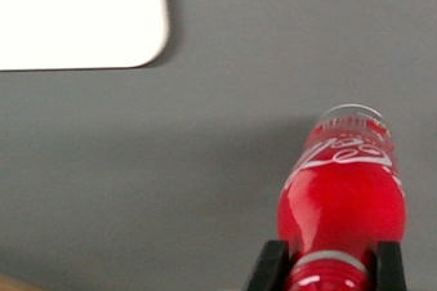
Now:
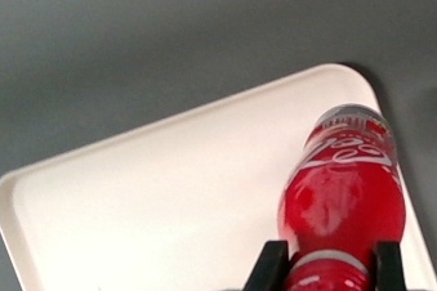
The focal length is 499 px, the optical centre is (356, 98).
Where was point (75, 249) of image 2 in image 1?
out of view
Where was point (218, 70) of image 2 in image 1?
out of view
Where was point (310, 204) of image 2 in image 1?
moved
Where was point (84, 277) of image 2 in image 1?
out of view
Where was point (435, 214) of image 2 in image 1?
out of view
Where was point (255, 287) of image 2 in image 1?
on the gripper
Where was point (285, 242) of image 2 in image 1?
on the gripper
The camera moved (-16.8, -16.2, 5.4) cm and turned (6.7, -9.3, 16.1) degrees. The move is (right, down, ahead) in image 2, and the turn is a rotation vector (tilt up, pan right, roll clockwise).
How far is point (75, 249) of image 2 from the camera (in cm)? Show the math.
In image 1: out of view, so can't triangulate
Depth by eye ≈ 44.1 cm
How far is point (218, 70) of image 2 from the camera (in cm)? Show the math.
In image 1: out of view, so can't triangulate
Depth by eye ≈ 40.1 cm
